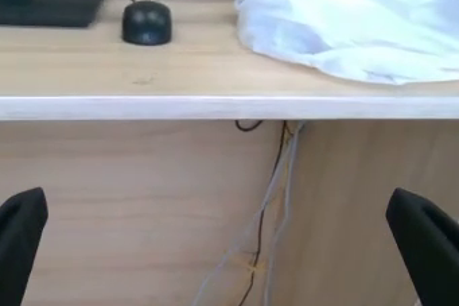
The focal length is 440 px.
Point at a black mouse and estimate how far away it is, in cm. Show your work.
Pixel: (148, 27)
Edge pixels: (123, 23), (171, 23)
Size in pixels = 171 - 123 = 48 px
Real size ≈ 4.9 cm
Distance = focal length · real size / size in pixels = 440 · 4.9 / 48 = 44.9 cm
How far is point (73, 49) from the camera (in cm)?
41.9
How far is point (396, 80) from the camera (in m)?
0.37
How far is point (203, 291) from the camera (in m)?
1.08
